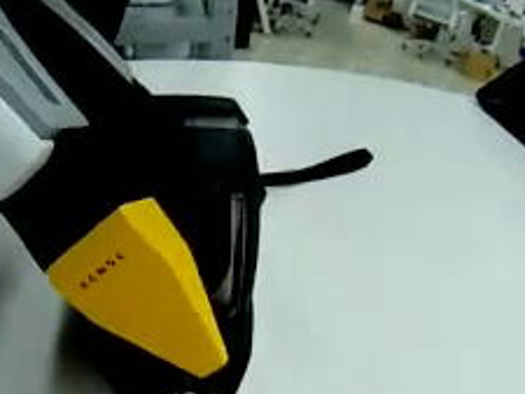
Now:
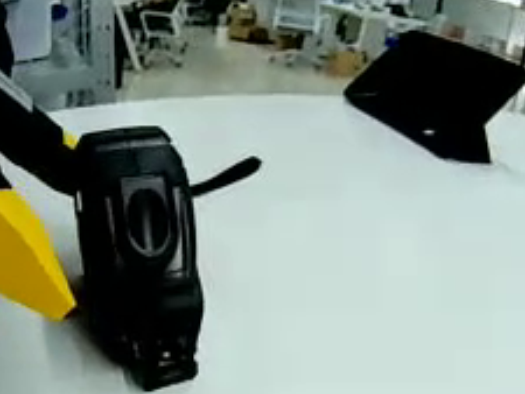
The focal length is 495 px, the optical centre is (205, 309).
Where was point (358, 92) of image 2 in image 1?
[490, 97]
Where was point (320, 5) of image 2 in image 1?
[459, 1]
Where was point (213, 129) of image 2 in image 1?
[332, 109]
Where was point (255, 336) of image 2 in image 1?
[315, 386]
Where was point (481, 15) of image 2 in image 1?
out of view
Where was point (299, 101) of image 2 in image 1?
[428, 95]
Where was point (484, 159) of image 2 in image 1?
out of view
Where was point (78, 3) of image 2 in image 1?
out of view
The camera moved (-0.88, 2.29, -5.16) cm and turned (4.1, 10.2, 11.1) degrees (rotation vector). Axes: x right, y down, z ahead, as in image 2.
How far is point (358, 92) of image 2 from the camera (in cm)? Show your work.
In image 1: (490, 97)
Lens distortion: too large to triangulate
Estimated depth ≈ 58.8 cm
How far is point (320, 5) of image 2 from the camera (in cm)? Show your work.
In image 1: (459, 1)
Lens distortion: too large to triangulate
Estimated depth ≈ 407.6 cm
